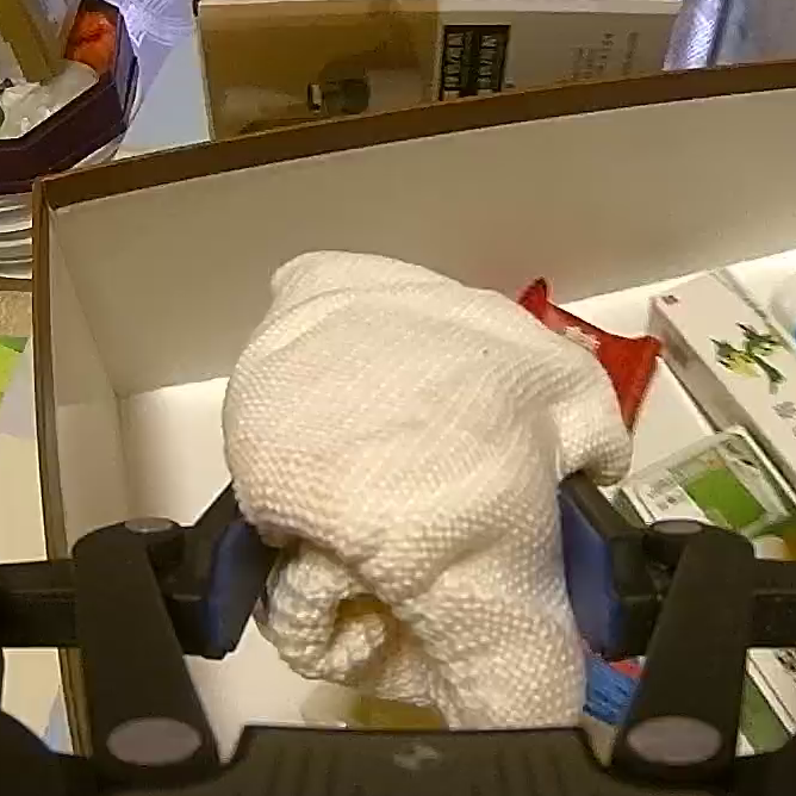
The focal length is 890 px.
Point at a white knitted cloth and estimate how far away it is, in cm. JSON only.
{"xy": [417, 458], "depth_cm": 12.0}
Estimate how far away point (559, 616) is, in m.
0.123
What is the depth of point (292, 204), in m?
0.294
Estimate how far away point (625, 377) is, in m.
0.341
